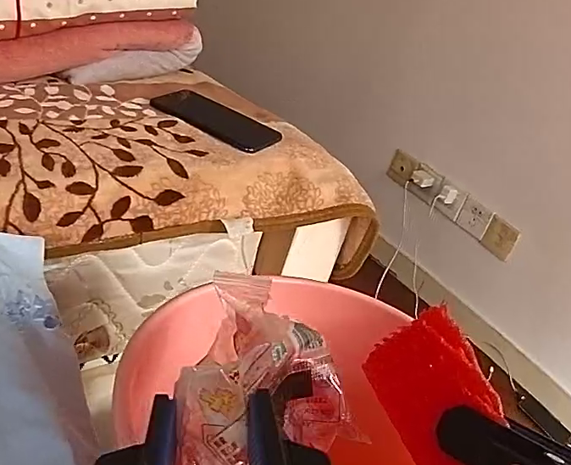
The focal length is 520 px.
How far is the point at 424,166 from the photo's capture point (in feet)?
4.569

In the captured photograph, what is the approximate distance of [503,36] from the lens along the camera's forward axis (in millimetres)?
1168

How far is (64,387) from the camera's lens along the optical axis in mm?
259

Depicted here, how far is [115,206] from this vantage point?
0.431 metres

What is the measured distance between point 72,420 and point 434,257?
127.0 cm

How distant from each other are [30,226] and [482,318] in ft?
3.938

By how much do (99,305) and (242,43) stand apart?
1.583 metres

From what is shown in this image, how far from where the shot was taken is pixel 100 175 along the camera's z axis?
0.437 m

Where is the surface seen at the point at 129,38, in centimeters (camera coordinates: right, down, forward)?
(-19.4, -25.4, 62.0)

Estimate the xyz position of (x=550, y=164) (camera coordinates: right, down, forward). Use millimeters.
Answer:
(641, -172, 1137)

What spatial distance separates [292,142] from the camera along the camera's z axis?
61.1cm

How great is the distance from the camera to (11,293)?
0.292 metres

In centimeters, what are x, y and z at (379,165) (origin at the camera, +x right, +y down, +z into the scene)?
(27.5, -19.5, 150.3)

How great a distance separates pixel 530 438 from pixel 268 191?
413mm

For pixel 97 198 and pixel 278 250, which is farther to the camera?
pixel 278 250

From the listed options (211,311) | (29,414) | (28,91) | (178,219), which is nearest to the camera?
(29,414)

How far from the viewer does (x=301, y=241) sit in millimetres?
597

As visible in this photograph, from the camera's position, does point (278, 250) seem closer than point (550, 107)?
Yes

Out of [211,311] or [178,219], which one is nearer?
[211,311]

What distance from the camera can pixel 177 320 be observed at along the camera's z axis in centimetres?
28.5

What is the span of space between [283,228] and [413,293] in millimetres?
941

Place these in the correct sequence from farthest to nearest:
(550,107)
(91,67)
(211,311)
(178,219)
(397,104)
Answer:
(397,104) → (550,107) → (91,67) → (178,219) → (211,311)

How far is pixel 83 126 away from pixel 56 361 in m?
0.299
